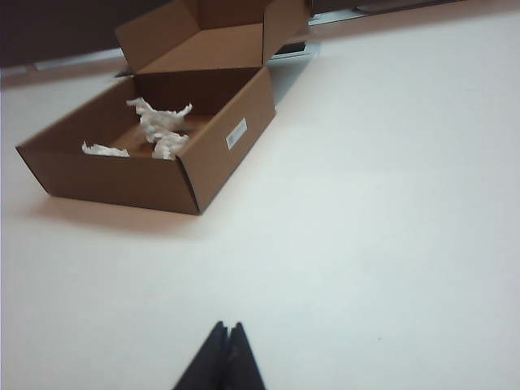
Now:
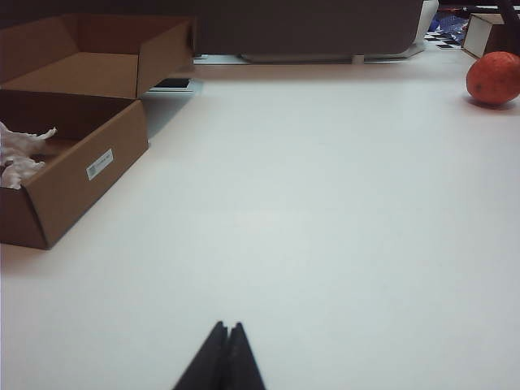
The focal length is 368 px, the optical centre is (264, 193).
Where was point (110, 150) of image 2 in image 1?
[243, 119]
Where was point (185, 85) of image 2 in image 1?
[302, 48]
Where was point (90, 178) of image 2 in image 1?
[229, 147]
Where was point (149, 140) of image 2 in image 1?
[275, 107]
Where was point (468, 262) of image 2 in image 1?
out of view
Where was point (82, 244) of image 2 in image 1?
[229, 210]
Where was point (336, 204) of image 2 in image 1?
[500, 157]
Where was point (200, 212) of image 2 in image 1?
[337, 175]
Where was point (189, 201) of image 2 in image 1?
[324, 165]
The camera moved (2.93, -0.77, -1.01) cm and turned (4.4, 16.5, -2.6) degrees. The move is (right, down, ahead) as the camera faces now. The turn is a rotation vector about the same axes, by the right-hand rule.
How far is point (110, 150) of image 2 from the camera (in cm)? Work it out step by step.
Same point in image 1: (243, 119)
Lens distortion: small
Without the rotation = (243, 119) rotated by (-4.4, -16.5, 2.6) degrees = (136, 141)
Parallax in x = 136 - 110 = 26 px
Pixels from centre = 136 - 264 = -128 px
Depth = (focal length * move right - pixels from centre * move ahead) / parallax = (368 * 2.93 - (-128) * (-1.01)) / 26 = (1078.24 - 129.28) / 26 = 948.96 / 26 = 36.5 cm
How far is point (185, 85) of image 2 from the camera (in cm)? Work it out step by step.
Same point in image 1: (302, 48)
Lens distortion: small
Without the rotation = (302, 48) rotated by (-4.4, -16.5, 2.6) degrees = (201, 78)
Parallax in x = 201 - 185 = 16 px
Pixels from centre = 201 - 264 = -63 px
Depth = (focal length * move right - pixels from centre * move ahead) / parallax = (368 * 2.93 - (-63) * (-1.01)) / 16 = (1078.24 - 63.63) / 16 = 1014.61 / 16 = 63.4 cm
